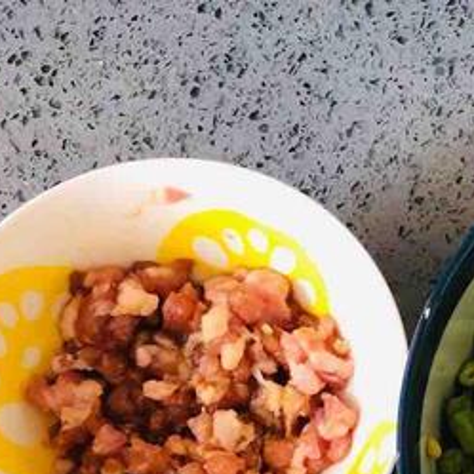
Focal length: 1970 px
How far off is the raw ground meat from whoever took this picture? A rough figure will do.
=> That's 50 cm.
